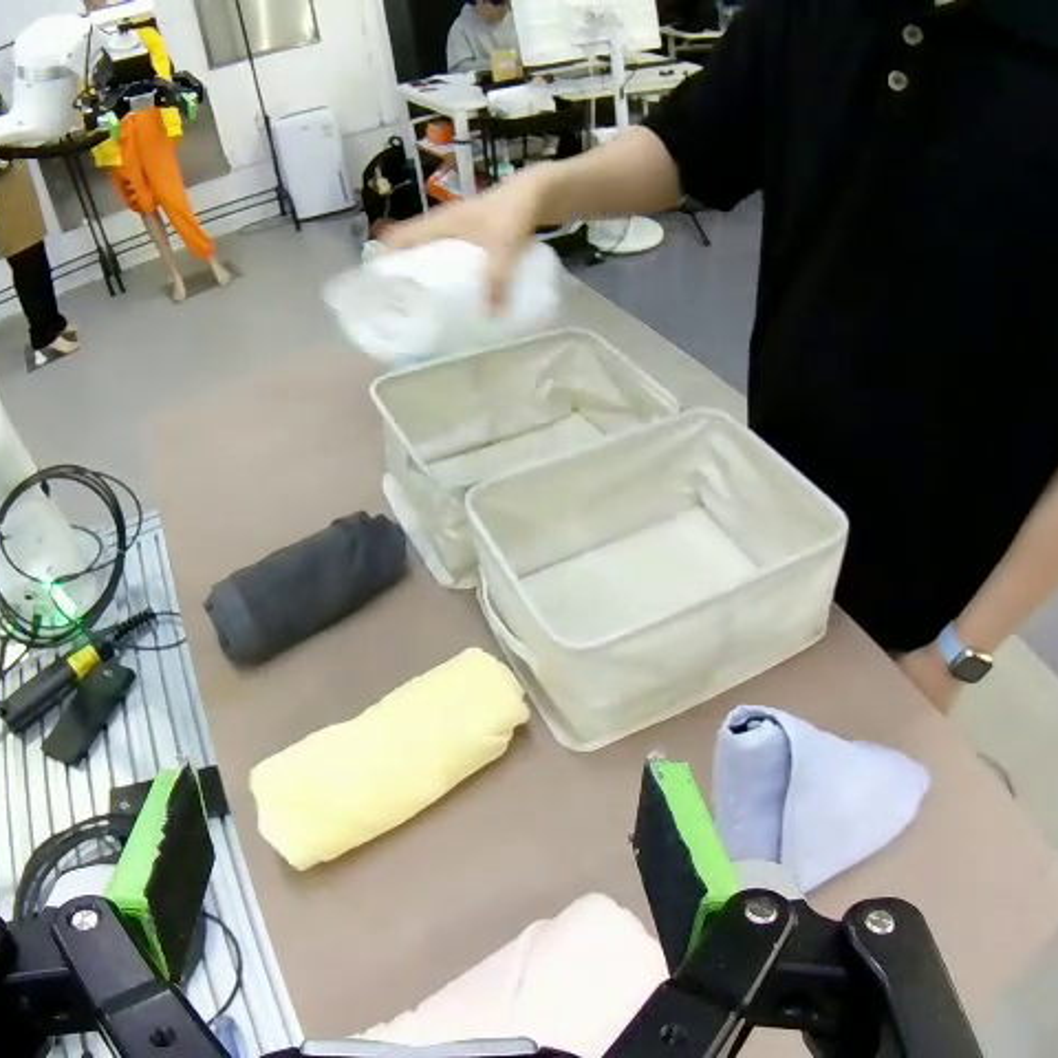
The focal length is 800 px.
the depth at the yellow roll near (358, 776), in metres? 0.599 m
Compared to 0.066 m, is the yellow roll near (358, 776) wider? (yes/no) yes
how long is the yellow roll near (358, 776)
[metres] 0.237 m
